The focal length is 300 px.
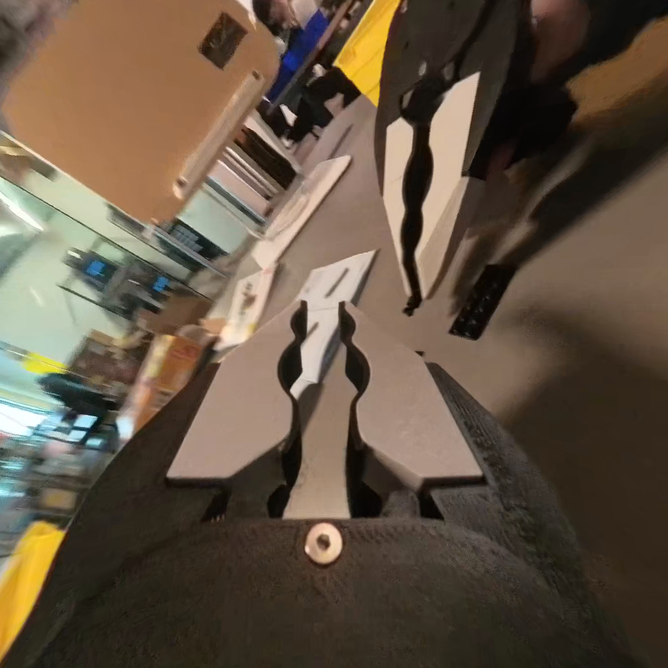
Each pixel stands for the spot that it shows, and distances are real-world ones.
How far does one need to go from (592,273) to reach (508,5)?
0.114 metres

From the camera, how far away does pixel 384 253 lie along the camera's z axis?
276 mm

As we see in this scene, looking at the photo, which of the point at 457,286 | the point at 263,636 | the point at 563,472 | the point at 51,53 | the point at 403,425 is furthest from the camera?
the point at 51,53

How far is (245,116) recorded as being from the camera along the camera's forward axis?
454 millimetres

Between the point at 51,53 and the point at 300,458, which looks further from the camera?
the point at 51,53

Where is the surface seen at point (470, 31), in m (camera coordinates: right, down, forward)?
(0.057, -0.127, 0.130)

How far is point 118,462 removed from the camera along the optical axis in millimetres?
65

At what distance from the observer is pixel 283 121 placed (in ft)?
9.542

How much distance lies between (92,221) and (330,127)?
540.3cm

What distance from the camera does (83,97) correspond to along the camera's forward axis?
40.1cm

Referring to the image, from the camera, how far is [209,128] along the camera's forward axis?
44.2 centimetres

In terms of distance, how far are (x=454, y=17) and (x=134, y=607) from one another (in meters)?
0.218

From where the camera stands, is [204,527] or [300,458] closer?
[204,527]

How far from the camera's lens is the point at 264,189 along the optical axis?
182.71 inches

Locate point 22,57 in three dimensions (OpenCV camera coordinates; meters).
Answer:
(-2.781, -2.464, 2.671)

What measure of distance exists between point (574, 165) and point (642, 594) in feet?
0.661

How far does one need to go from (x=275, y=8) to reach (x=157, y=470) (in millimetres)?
2889

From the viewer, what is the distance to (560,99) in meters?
0.150

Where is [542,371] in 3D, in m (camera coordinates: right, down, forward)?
(0.092, 0.017, 0.138)

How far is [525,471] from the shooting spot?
6.6 cm

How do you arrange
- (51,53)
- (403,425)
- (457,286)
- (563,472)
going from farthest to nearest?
(51,53), (457,286), (563,472), (403,425)

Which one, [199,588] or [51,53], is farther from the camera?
[51,53]

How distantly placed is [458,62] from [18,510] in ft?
16.348
